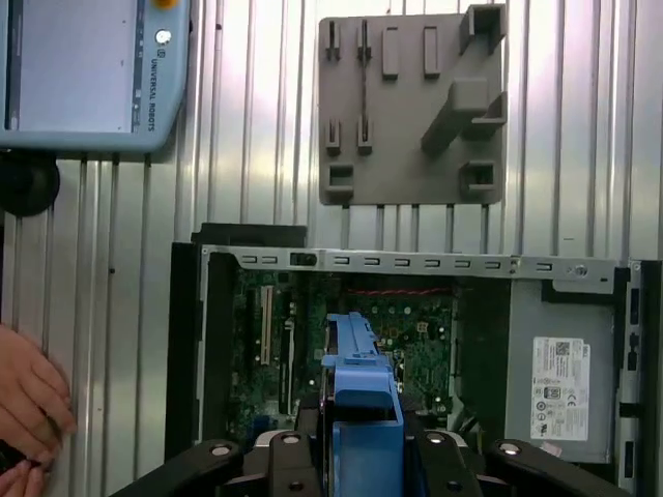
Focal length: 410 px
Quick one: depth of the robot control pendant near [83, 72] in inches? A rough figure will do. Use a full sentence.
The camera sees the robot control pendant near [83, 72] at a depth of 18 in.
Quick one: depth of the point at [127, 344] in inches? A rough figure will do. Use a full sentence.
The camera sees the point at [127, 344] at a depth of 19 in.
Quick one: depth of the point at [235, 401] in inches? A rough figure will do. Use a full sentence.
The camera sees the point at [235, 401] at a depth of 18 in.
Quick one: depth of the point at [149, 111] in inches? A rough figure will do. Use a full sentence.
The camera sees the point at [149, 111] at a depth of 18 in.
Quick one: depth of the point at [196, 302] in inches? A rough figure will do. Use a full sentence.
The camera sees the point at [196, 302] at a depth of 12 in.
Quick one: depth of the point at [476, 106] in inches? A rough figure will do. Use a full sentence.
The camera sees the point at [476, 106] at a depth of 13 in.
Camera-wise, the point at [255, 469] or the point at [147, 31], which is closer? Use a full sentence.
The nearer to the camera, of the point at [255, 469] and the point at [147, 31], is the point at [255, 469].
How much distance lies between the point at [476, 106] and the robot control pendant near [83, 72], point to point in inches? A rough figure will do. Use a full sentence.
Taking depth into account, the point at [476, 106] and the robot control pendant near [83, 72] are 17 in apart.
